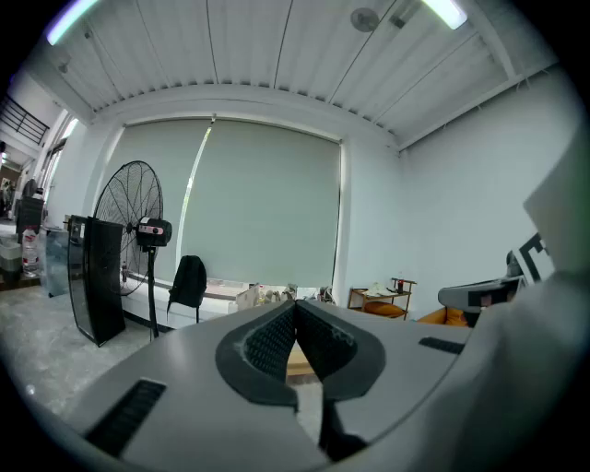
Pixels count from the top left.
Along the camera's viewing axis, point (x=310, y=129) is 5.1ft out.
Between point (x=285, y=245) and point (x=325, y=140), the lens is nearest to point (x=285, y=245).
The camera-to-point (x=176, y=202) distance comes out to 4.0ft.
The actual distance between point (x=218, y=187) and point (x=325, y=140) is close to 4.9ft.
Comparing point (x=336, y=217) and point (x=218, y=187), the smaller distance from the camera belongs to point (x=218, y=187).
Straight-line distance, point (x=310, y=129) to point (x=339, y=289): 6.5ft.
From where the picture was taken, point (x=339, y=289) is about 4.6ft away.
